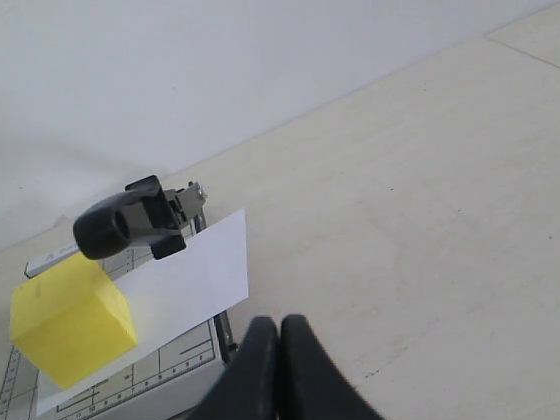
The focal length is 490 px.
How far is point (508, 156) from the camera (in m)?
0.431
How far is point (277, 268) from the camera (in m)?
0.426
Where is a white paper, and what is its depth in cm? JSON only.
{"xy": [174, 292], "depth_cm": 39.3}
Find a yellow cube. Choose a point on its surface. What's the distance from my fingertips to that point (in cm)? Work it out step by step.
Where the fingertips would meet: at (277, 350), depth ≈ 12.0 cm
Yellow cube: at (72, 325), depth ≈ 33.2 cm
Forward = object depth − fingertip depth = 33.2 − 12.0 = 21.2 cm
Right of the fingertips ≈ -13.8 cm
Down from the fingertips ≈ 3.9 cm
Distance = √(forward² + right² + down²) = √(21.2² + (-13.8)² + 3.9²) = 25.6 cm
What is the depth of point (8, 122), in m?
0.556
